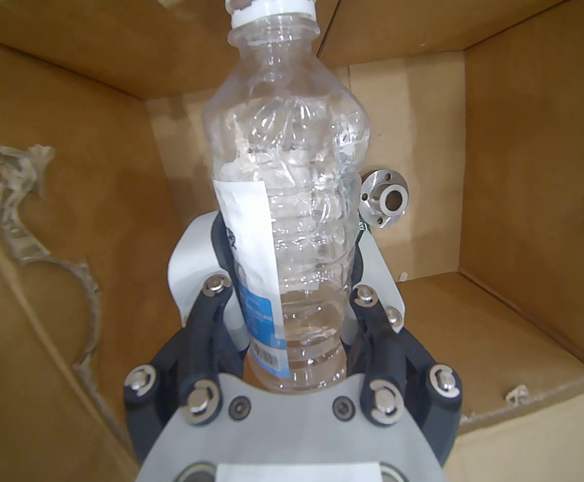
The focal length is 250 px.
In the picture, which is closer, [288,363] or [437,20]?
[288,363]

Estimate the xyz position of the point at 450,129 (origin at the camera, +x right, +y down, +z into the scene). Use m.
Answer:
(0.153, -0.108, 0.225)

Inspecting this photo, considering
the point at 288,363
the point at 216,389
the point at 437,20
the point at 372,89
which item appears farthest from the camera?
the point at 372,89

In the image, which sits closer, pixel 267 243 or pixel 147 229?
pixel 267 243

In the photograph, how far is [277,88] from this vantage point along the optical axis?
7.6 centimetres

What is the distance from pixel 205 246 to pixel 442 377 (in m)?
0.096

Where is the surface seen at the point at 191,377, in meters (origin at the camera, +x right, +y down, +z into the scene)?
(-0.028, 0.038, 0.068)

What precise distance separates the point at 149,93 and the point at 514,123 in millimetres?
287

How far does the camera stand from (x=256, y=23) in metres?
0.075

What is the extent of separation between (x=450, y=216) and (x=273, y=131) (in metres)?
0.254

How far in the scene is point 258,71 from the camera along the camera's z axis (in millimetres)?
78

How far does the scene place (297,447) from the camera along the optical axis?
52 mm

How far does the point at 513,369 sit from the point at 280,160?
0.210 meters

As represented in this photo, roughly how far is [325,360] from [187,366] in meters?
0.068

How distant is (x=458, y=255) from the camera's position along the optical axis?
0.274 m

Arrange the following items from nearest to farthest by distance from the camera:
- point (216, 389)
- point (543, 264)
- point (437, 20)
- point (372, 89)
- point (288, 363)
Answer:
1. point (216, 389)
2. point (288, 363)
3. point (437, 20)
4. point (543, 264)
5. point (372, 89)

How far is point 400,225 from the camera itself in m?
0.257

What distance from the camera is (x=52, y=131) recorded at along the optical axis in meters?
0.116

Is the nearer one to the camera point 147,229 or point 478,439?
point 478,439

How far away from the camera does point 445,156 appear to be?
23.5 centimetres

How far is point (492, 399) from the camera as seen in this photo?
0.144 meters

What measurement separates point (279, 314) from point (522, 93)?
8.88 inches

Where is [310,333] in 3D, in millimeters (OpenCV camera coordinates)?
(8, 41, 109)
